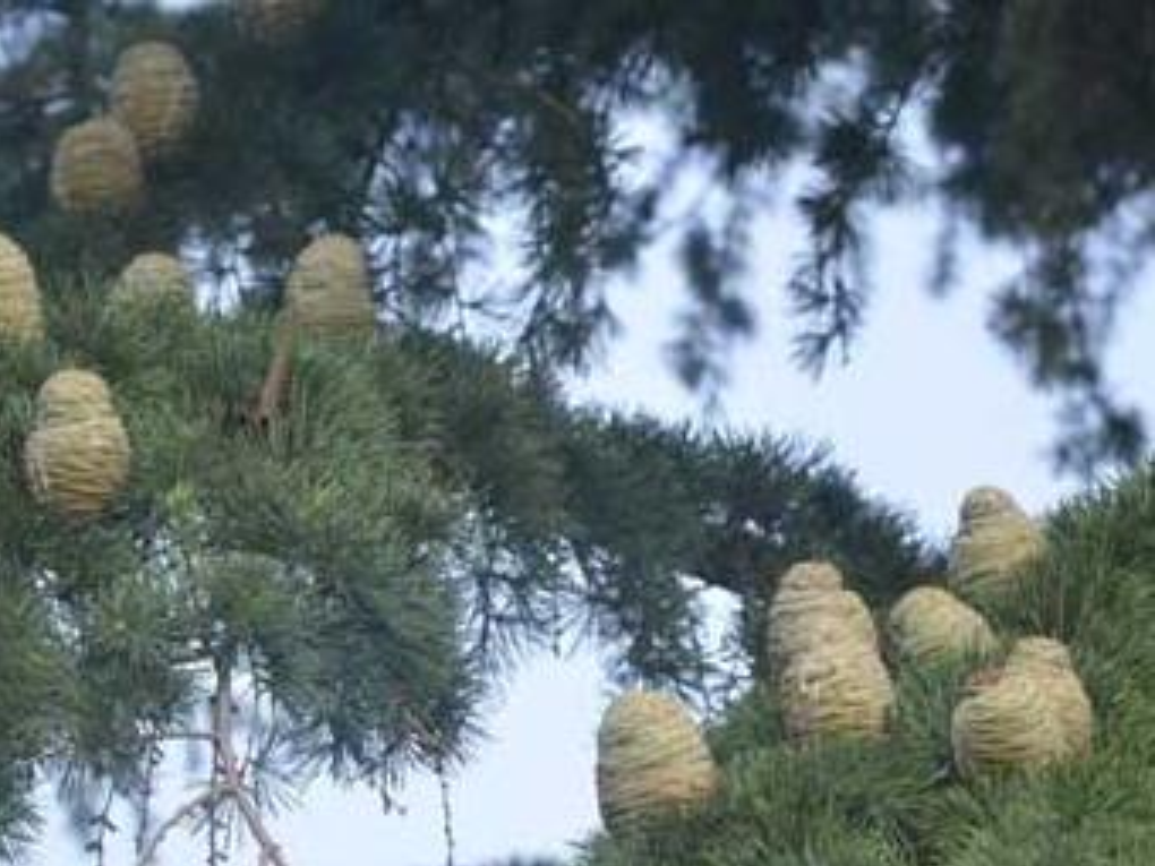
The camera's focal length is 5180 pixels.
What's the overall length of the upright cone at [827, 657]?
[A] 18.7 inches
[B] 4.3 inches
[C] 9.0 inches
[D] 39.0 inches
[B]
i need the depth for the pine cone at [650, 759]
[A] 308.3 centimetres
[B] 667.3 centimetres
[A]
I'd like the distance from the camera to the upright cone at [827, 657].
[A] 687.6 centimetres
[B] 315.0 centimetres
[B]
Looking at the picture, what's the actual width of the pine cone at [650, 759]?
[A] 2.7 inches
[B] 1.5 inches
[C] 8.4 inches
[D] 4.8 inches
[A]
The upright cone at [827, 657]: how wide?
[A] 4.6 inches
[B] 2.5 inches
[B]
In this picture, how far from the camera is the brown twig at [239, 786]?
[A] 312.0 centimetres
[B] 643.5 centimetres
[A]
